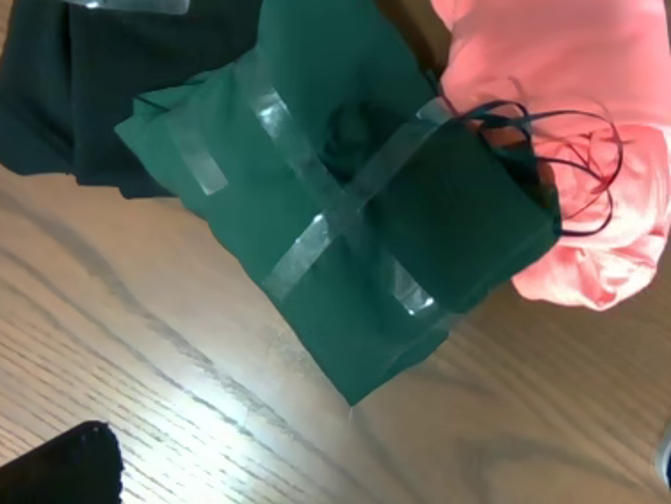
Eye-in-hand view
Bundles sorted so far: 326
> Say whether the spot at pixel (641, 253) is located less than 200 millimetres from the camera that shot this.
No.
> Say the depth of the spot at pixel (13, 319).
Somewhere near 314 millimetres.
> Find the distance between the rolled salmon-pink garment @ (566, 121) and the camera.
Its depth is about 265 millimetres.
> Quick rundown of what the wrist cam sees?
Three folded or bundled pieces of fabric are on a wood-grain surface: a dark green one held with clear tape, a salmon-pink one and a very dark one. Thin dark cords trail off the green bundle over the pink one. A black object pokes in at the bottom-left corner.
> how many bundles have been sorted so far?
326 bundles.
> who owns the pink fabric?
Can't tell from the photo.
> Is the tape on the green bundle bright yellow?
No, the tape on it is clear.
